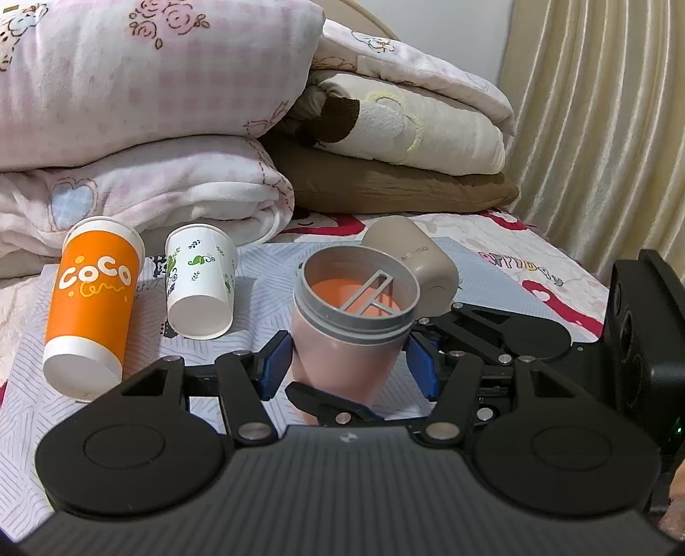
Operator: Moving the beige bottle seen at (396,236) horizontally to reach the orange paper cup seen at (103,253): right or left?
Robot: Left
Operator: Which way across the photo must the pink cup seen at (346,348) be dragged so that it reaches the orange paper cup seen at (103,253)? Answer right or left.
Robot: Left
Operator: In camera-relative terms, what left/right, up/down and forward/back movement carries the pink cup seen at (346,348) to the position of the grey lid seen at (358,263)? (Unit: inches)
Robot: 0.2 in right / 1.4 in up / 1.3 in forward
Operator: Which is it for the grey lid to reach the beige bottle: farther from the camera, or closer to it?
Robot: Farther
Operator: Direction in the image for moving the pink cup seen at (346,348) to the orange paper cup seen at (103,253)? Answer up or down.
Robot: Up
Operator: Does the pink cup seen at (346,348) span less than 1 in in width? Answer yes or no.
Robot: No
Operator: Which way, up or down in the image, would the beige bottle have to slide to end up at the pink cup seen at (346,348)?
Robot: Down
